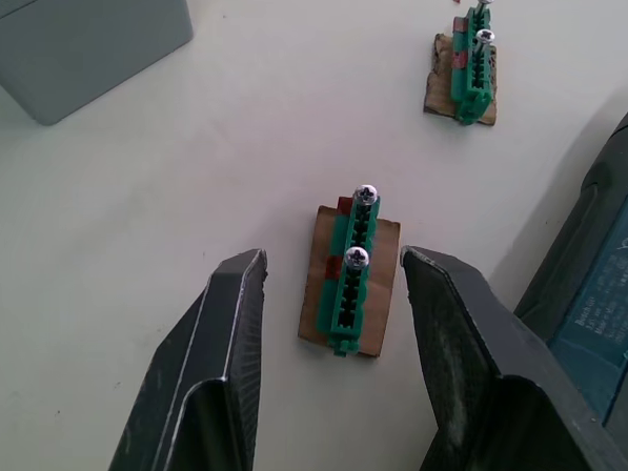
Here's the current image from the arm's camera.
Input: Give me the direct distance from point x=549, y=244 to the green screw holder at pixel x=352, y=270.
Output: approx 2.7 inches
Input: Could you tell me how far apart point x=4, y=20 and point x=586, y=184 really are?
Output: They're about 7.3 inches apart.
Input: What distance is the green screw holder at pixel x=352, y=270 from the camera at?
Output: About 4.5 inches from the camera.
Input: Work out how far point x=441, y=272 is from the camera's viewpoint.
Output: Point x=441, y=272 sits about 3.1 inches away.
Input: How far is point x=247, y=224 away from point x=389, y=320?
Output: Roughly 2.2 inches in a straight line.
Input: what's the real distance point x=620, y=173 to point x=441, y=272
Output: Roughly 3.2 inches.
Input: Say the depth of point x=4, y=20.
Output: 4.7 inches from the camera.
